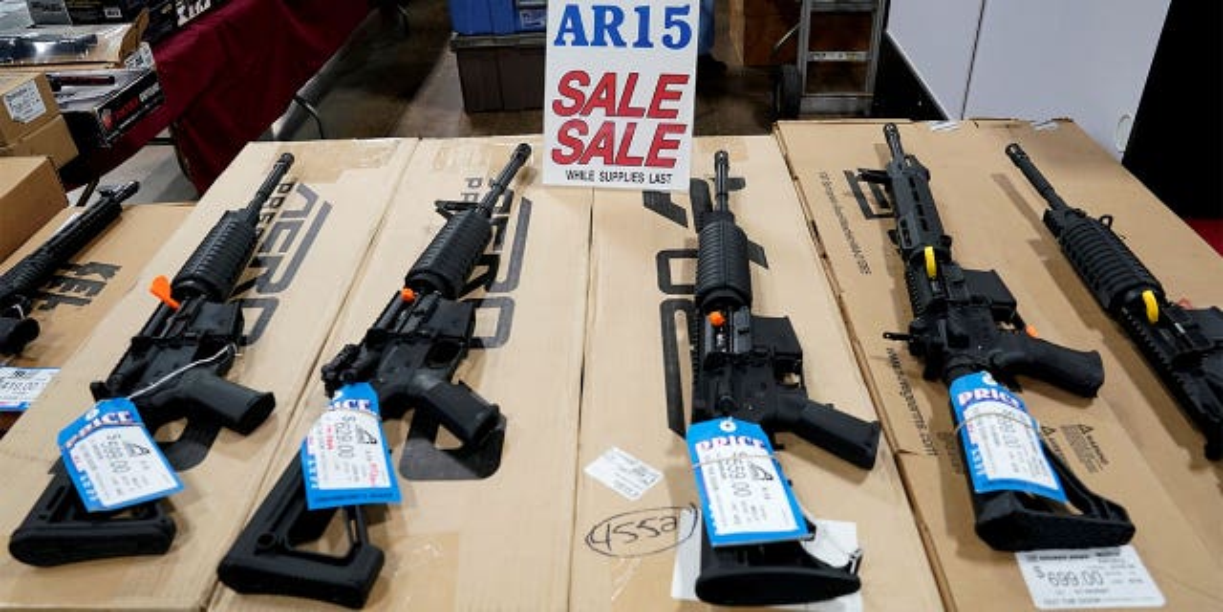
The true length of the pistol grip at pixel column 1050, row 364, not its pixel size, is 109 millimetres.
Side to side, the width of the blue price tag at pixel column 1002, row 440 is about 69 millimetres.
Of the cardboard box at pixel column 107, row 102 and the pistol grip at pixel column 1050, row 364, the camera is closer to the pistol grip.
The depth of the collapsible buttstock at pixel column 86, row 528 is 832 millimetres.
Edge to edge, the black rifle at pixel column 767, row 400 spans 182 millimetres.
